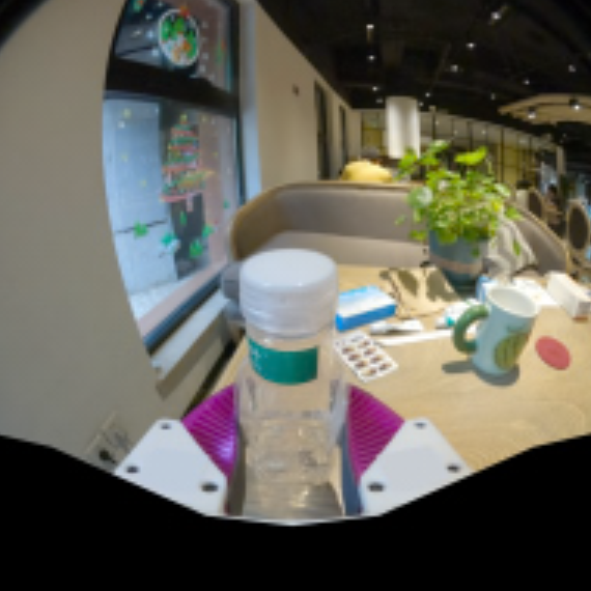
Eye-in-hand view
Please report the distance between the lens and the wooden table near (489, 399). -> Around 9.6 inches.
Which of these is closer to the viewer: the teal cup near (499, 337) or the blue-and-white box near (368, 312)? -> The teal cup.
Need depth of the patterned sheet near (368, 359) from the camera. -> Around 13.4 inches.
In terms of depth, which comes first from the camera: the potted green plant near (452, 206) or the spot at (508, 247)? -> The potted green plant near (452, 206).
